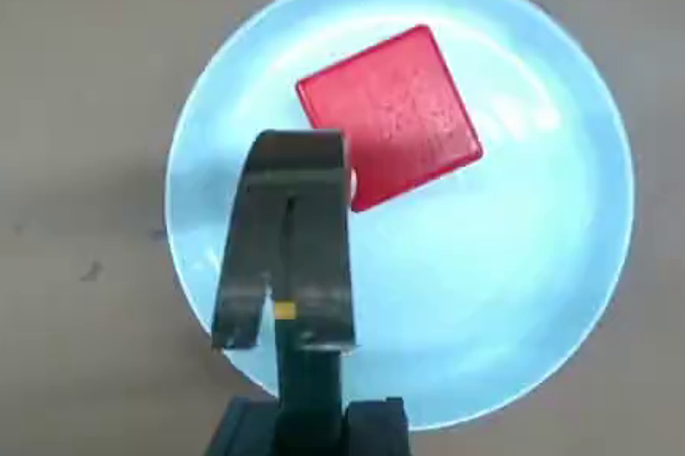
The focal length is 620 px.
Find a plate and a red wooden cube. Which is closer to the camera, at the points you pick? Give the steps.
Plate: at (510, 278), depth ≈ 26.2 cm
Red wooden cube: at (393, 118), depth ≈ 21.2 cm
Compare the depths: 21.2 < 26.2
Answer: red wooden cube
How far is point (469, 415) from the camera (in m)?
0.26
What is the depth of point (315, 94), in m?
0.21
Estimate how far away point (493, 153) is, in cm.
25.6
